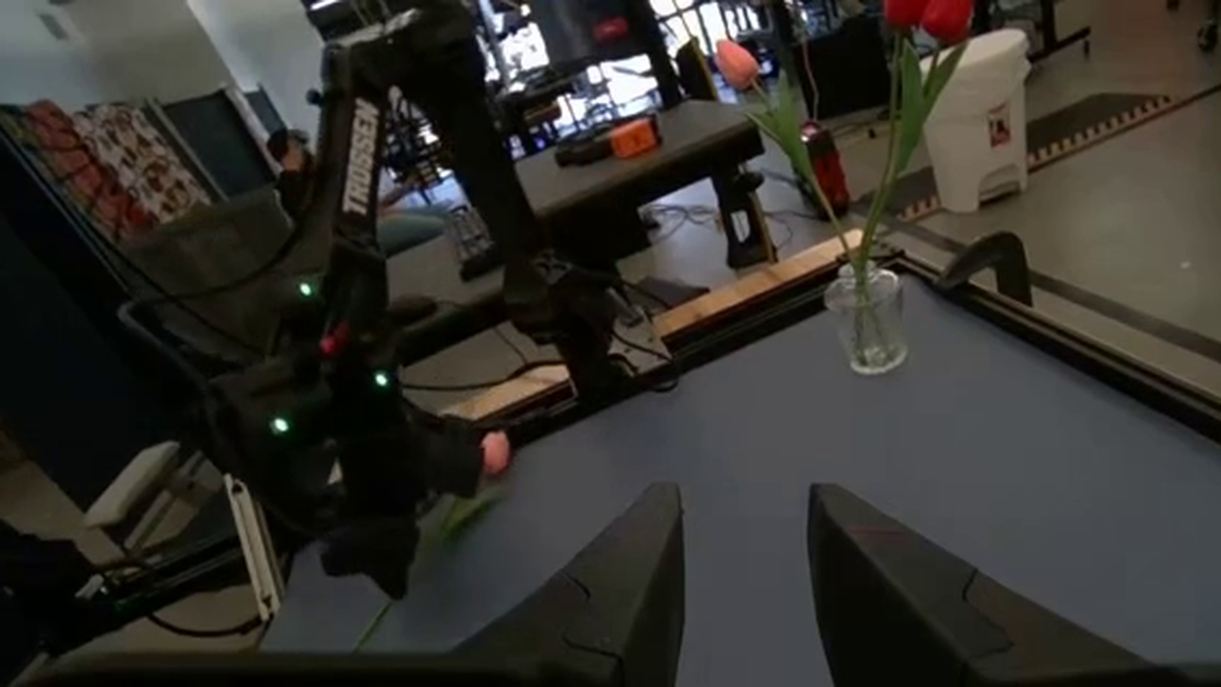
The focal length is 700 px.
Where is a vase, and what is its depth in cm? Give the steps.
Position in the image: (862, 304)
Endpoints: (862, 285), (870, 373)
Span in pixels = √((870 − 862)² + (373 − 285)²) = 88 px
Real span ≈ 8.4 cm
Distance from the camera = focal length × real span ÷ span in pixels = 700 × 8.4 ÷ 88 = 66.8 cm
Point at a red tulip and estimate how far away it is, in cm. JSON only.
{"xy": [737, 65], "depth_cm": 63.4}
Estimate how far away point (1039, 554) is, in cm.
43.3
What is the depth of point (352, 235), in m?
0.507
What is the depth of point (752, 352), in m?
0.770
